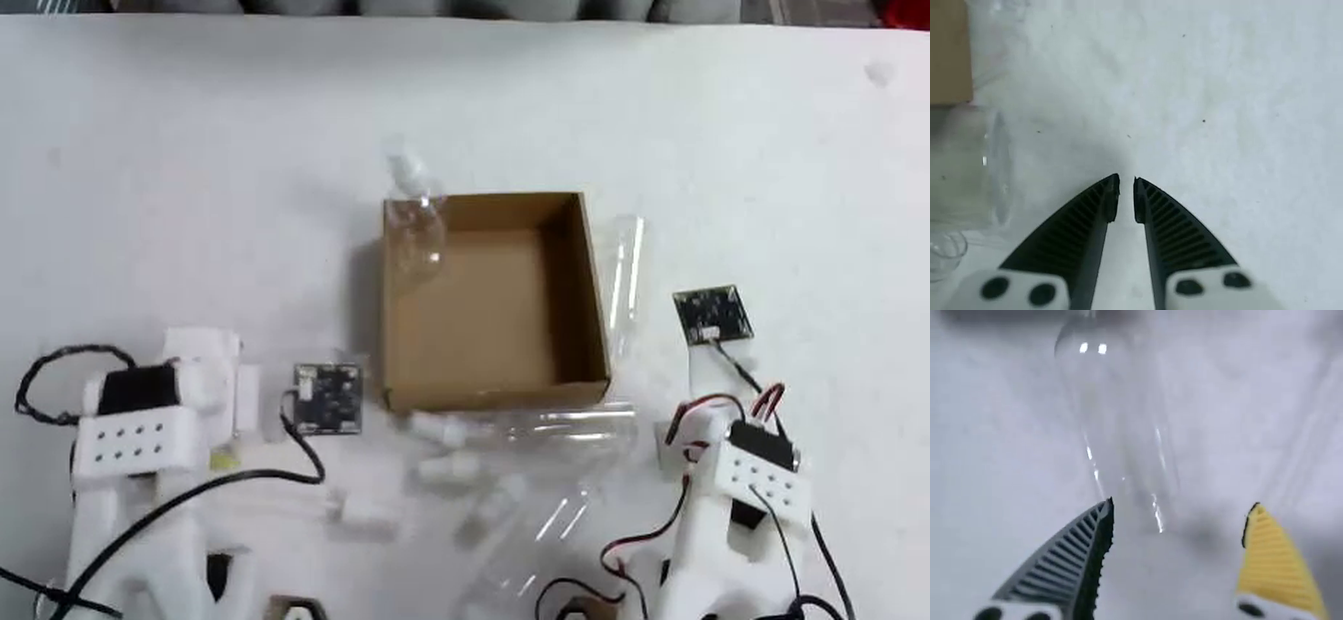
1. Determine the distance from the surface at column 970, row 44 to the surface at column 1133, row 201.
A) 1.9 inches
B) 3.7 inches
B) 3.7 inches
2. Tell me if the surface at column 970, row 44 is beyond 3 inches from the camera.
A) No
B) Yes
B) Yes
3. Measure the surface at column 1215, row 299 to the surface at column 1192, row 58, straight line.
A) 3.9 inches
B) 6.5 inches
A) 3.9 inches
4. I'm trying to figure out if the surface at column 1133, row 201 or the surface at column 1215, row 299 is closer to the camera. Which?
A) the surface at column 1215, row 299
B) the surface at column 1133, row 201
A) the surface at column 1215, row 299
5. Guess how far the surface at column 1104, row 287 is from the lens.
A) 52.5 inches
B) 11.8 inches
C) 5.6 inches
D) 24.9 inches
C) 5.6 inches
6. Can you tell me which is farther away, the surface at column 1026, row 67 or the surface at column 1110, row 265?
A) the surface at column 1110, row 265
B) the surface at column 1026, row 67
A) the surface at column 1110, row 265
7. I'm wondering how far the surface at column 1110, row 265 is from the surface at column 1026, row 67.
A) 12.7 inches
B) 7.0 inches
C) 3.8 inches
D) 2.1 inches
C) 3.8 inches
